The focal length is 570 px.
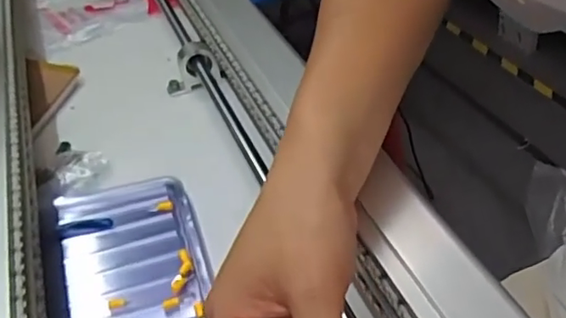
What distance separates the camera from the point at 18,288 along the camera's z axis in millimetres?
343

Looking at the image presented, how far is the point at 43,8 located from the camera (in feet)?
2.703

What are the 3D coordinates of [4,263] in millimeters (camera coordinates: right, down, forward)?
(-158, 59, 354)

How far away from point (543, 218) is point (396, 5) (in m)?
0.819

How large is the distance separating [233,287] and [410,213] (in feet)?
0.374

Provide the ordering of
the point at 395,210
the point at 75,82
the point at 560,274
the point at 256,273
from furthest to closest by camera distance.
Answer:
the point at 75,82, the point at 560,274, the point at 395,210, the point at 256,273

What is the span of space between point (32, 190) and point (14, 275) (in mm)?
119

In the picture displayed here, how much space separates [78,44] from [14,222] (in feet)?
1.471

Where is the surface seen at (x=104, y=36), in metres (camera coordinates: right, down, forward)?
(-0.233, -0.163, 0.776)

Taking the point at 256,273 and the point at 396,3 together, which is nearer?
the point at 256,273

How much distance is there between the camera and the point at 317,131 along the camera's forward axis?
0.289 meters

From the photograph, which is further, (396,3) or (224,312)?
(396,3)

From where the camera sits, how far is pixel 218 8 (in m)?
0.557

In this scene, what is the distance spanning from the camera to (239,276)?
273 millimetres

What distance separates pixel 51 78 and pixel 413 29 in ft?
1.530

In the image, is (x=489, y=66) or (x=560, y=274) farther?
(x=489, y=66)

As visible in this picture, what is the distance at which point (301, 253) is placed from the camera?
10.19 inches

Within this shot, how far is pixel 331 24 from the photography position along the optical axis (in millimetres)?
349

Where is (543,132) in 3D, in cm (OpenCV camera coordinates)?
(70.7, -7.0, 145.8)

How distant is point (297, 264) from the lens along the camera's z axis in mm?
257

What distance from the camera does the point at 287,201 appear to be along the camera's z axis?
27.5cm

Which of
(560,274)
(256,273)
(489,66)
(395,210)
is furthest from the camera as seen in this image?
(489,66)
